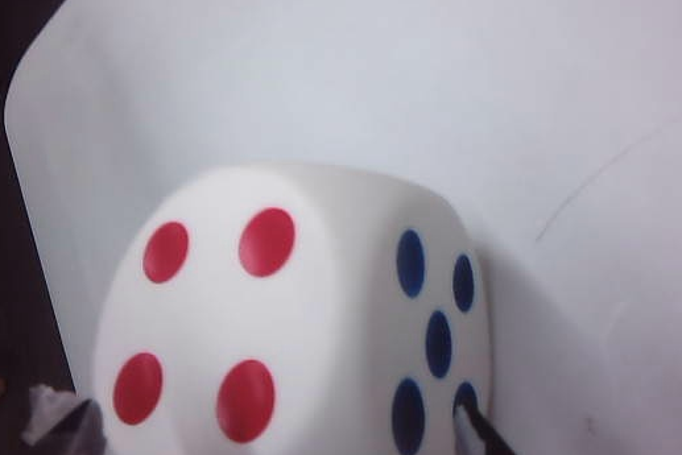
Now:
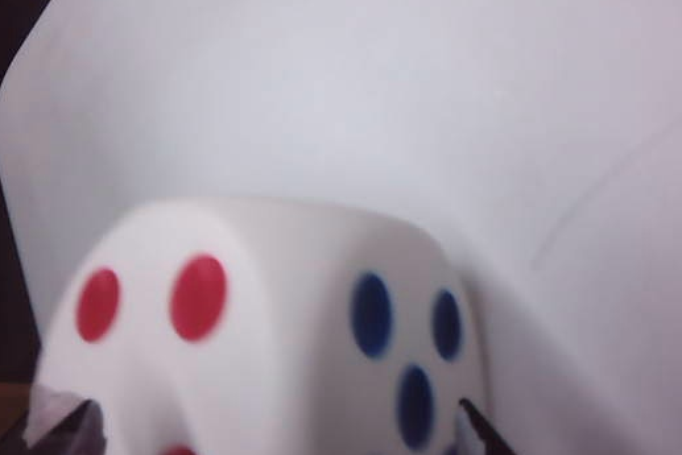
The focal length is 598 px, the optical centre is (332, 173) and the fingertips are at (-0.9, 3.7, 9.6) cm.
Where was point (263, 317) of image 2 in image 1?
[328, 256]
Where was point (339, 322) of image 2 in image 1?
[388, 265]
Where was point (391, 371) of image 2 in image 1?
[423, 311]
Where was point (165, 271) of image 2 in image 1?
[234, 222]
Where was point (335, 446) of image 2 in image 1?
[382, 362]
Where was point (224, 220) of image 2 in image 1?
[291, 180]
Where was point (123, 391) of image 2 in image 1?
[190, 320]
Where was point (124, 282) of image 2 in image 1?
[193, 233]
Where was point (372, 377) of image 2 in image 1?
[410, 314]
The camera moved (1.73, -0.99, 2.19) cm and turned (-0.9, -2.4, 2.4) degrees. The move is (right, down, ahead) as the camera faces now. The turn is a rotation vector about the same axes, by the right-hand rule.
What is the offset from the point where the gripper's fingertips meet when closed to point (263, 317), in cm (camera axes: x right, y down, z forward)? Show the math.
Same point in image 1: (328, 256)
Lens distortion: small
With the camera's turn undone = (328, 256) rotated by (0.9, 2.4, -2.4) degrees = (356, 246)
Disparity in x = 356 - 263 = 93 px
Pixels from centre = 356 - 332 = 24 px
Depth = (focal length * move right - pixels from centre * move ahead) / disparity = (598 * 1.73 - 24 * 2.19) / 93 = (1034.54 - 52.56) / 93 = 981.98 / 93 = 10.6 cm
Right of the camera = (x - centre x) * depth / focal length = (263 - 332) * 10.6 / 598 = -1.2 cm
Down from the camera = (y - centre y) * depth / focal length = (317 - 173) * 10.6 / 598 = 2.6 cm
Offset = (right, down, depth) - fingertips = (-1.2, 2.6, 10.6) - (-0.9, 3.7, 9.6) = (-0.3, -1.1, 1.0) cm
Would closing now pinch that exact spot? maybe
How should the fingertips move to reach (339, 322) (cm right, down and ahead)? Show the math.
Same point in image 1: (388, 265)
Lens distortion: small
With the camera's turn undone = (388, 265) rotated by (0.9, 2.4, -2.4) degrees = (417, 253)
Disparity in x = 417 - 339 = 78 px
Pixels from centre = 417 - 332 = 85 px
Depth = (focal length * move right - pixels from centre * move ahead) / disparity = (598 * 1.73 - 85 * 2.19) / 78 = (1034.54 - 186.15) / 78 = 848.39 / 78 = 10.9 cm
Right of the camera = (x - centre x) * depth / focal length = (339 - 332) * 10.9 / 598 = 0.1 cm
Down from the camera = (y - centre y) * depth / focal length = (322 - 173) * 10.9 / 598 = 2.7 cm
Offset = (right, down, depth) - fingertips = (0.1, 2.7, 10.9) - (-0.9, 3.7, 9.6) = (1.0, -1.0, 1.3) cm
Would closing now pinch that exact spot? no
